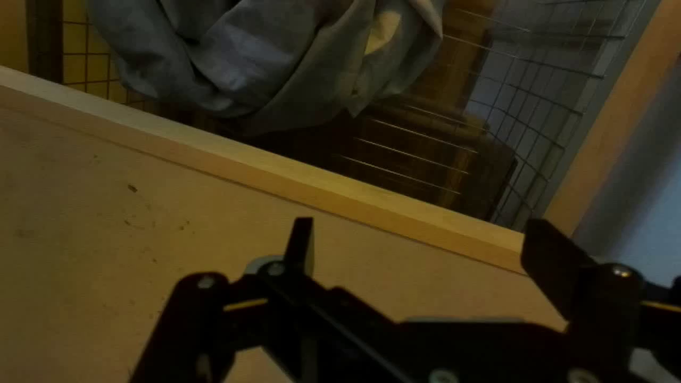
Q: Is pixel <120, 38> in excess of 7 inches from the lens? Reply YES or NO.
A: YES
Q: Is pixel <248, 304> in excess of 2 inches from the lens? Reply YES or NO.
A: YES
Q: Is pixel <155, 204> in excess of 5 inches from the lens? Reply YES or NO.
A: YES
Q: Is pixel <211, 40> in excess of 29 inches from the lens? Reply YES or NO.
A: NO
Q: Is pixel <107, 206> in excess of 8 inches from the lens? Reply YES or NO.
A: YES
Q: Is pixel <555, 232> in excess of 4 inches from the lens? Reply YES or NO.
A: YES
